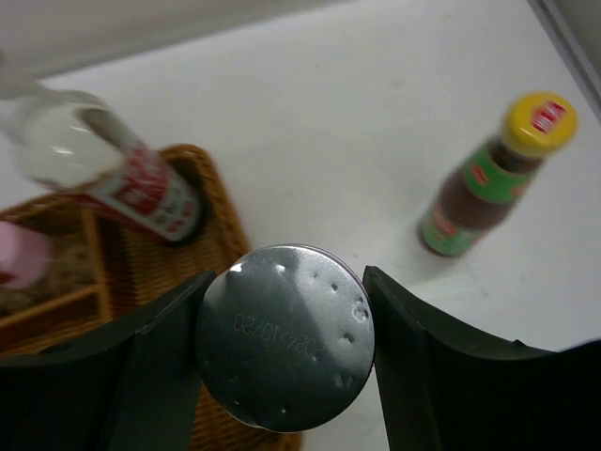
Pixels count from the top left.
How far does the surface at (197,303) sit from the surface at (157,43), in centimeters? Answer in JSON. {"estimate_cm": 47.8}
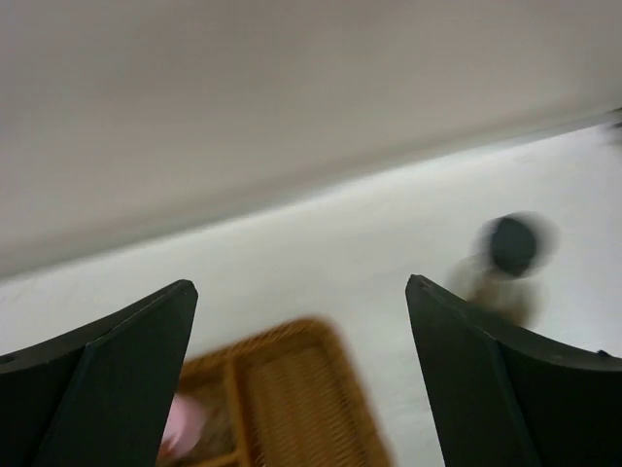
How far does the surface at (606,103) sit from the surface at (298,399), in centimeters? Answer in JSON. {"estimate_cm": 55.2}
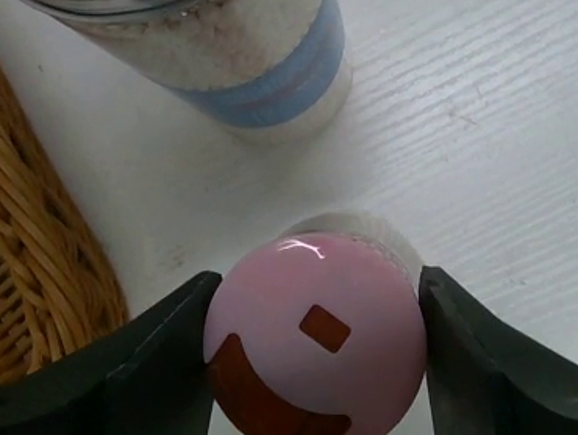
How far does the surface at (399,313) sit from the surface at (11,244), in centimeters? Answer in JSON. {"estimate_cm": 12.7}
